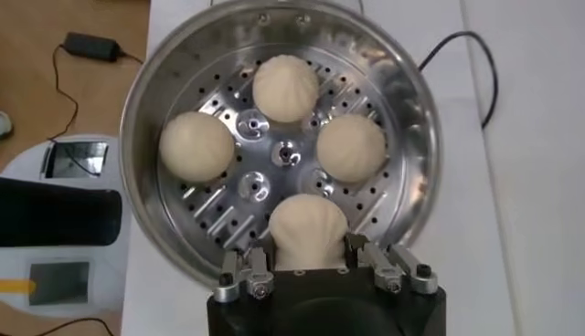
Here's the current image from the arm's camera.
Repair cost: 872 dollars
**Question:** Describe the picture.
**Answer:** A black gripper holds a pale bun at the edge of a round metal steamer that has three more buns in it.

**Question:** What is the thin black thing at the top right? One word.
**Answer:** Cable

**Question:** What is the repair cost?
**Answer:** The repair cost is 872 dollars.

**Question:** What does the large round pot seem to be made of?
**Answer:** It seems to be made of shiny metal, likely stainless steel.

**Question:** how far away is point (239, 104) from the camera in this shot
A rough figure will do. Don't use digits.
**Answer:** thirty-five centimetres

